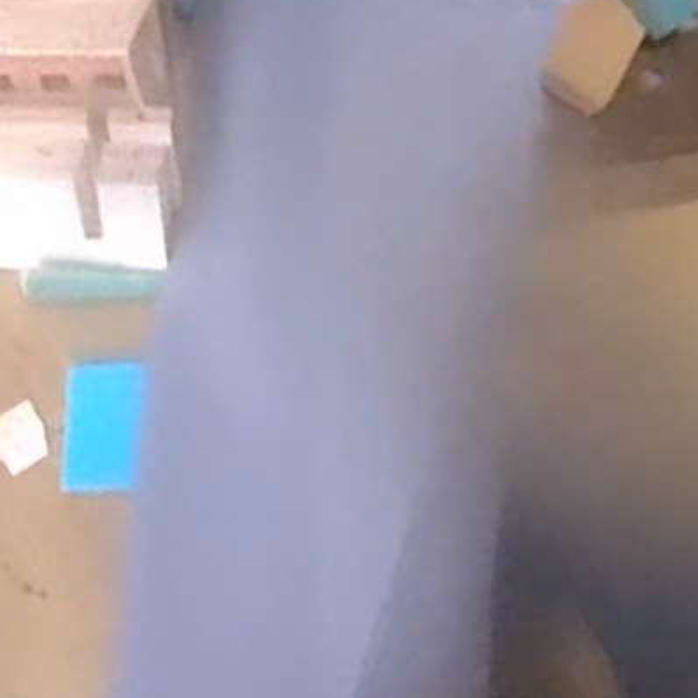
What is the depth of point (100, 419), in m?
1.499
